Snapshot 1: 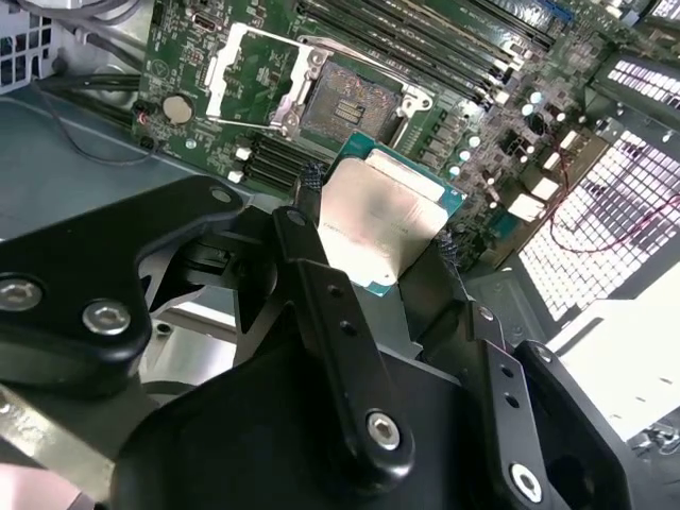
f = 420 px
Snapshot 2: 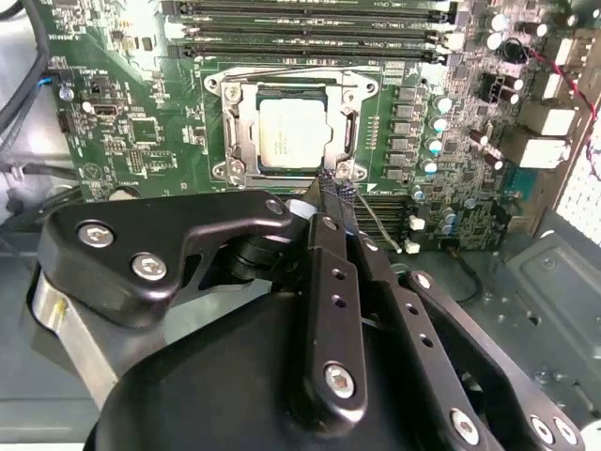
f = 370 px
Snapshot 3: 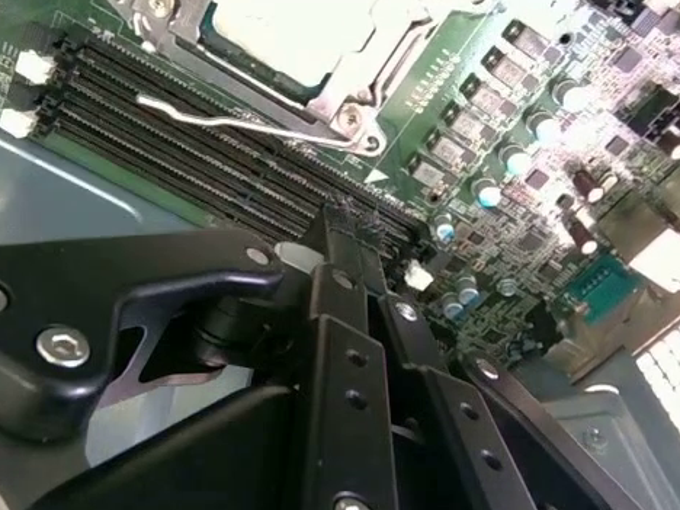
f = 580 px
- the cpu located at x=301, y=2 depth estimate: 0.17 meters
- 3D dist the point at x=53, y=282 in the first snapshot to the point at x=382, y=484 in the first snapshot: 0.06 meters
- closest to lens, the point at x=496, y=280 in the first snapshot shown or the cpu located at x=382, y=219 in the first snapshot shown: the cpu located at x=382, y=219 in the first snapshot shown
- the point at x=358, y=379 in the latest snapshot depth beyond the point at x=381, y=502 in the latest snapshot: 0.02 meters
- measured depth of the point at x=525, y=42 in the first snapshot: 0.27 meters
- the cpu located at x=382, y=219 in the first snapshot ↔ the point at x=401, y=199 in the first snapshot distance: 0.01 meters
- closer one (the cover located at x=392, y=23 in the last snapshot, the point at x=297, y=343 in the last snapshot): the point at x=297, y=343 in the last snapshot
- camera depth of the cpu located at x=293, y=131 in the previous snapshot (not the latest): 0.23 meters
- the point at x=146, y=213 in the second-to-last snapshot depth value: 0.08 meters
